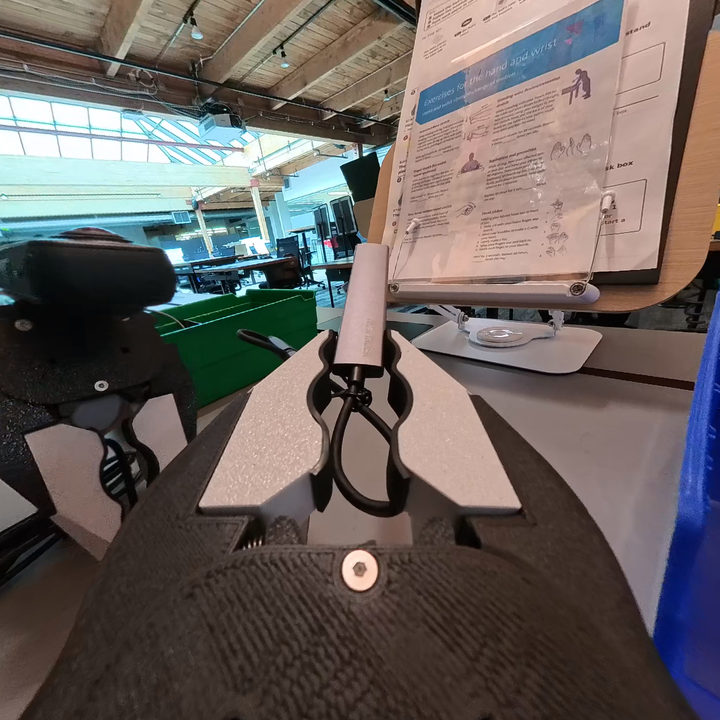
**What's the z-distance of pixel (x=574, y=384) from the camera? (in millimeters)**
315 mm or so.

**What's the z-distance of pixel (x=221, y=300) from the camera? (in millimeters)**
569 mm or so.

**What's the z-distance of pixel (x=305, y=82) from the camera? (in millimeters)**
4869 mm or so.

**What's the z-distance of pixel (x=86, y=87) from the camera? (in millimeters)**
3737 mm or so.

